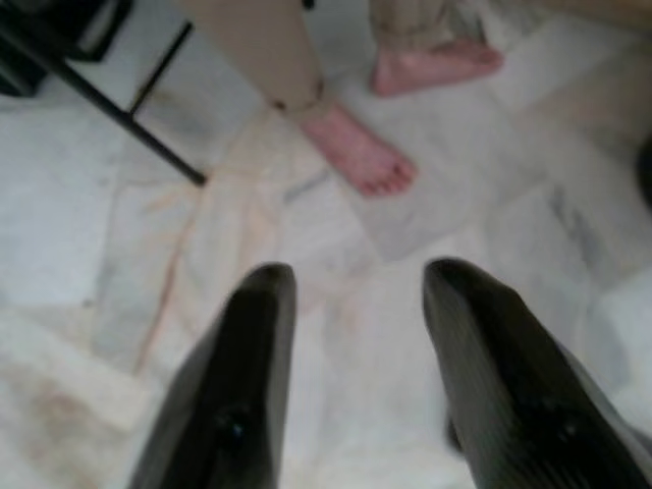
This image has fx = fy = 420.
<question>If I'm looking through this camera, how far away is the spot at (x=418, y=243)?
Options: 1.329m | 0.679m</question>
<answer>0.679m</answer>
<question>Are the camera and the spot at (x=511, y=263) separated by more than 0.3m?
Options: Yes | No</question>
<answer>Yes</answer>
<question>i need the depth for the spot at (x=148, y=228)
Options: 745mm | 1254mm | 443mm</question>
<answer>745mm</answer>
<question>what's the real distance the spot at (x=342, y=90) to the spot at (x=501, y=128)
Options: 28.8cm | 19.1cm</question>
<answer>28.8cm</answer>
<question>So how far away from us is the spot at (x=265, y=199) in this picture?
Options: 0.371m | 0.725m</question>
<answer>0.725m</answer>
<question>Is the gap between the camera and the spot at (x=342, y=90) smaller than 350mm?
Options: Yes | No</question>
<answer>No</answer>
